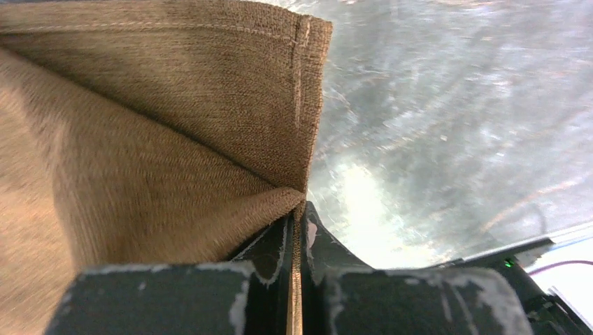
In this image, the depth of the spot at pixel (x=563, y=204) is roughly 39.2 centimeters.
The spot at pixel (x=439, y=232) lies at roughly 33.9 centimeters from the camera.
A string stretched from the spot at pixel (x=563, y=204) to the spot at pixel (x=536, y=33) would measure 31.2 centimeters.
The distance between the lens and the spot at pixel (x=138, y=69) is 13.0 centimeters.
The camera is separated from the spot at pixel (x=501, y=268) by 43.1 centimeters.
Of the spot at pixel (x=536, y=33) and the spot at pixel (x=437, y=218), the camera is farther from the spot at pixel (x=437, y=218).
